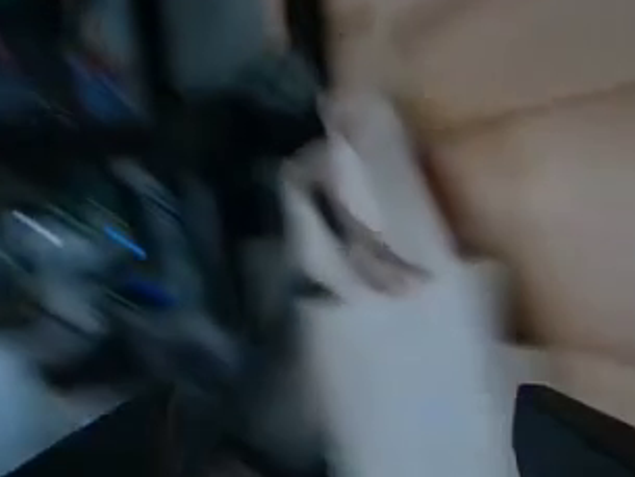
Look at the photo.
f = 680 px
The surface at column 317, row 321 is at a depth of 65.7 cm.
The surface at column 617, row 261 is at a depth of 34.0 cm.
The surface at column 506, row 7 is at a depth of 39.6 cm.
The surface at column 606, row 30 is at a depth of 33.0 cm.
